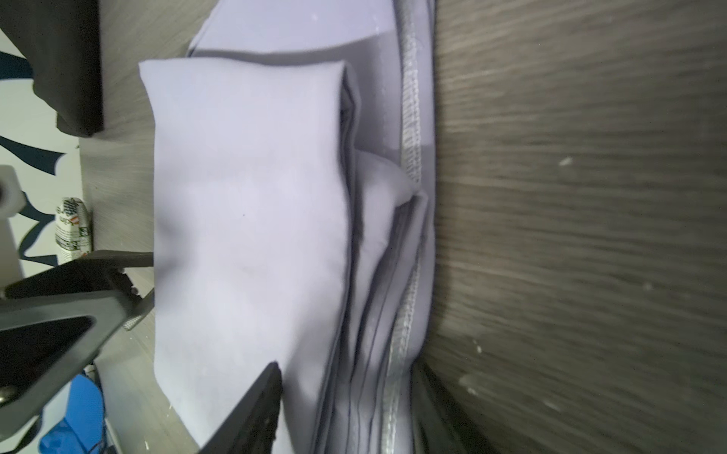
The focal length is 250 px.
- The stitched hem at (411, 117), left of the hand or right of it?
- right
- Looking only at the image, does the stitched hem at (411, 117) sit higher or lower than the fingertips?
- higher
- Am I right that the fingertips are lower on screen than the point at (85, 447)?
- no
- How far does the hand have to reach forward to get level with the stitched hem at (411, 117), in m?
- 0.029 m
